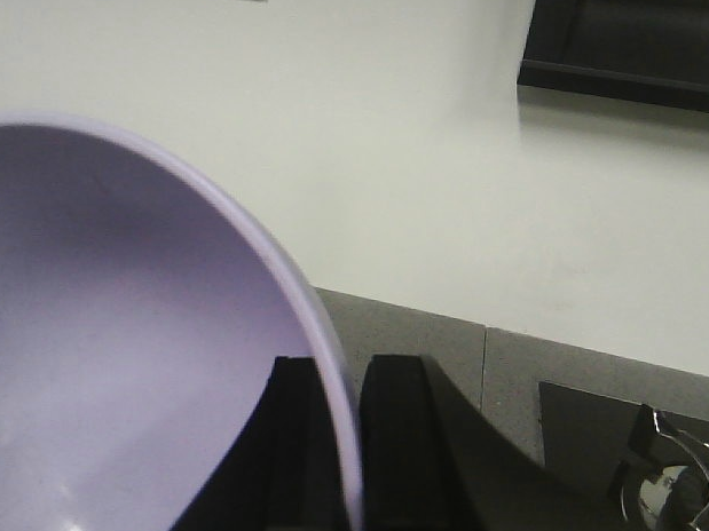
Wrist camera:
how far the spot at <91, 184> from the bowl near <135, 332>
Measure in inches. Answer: 1.9 in.
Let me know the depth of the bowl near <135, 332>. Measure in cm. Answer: 16.1 cm.
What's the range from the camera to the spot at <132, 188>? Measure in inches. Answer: 5.1 in.
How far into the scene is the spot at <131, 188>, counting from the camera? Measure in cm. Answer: 13.1 cm.
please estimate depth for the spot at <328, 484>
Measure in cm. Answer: 8.0 cm.
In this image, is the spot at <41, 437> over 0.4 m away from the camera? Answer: No.
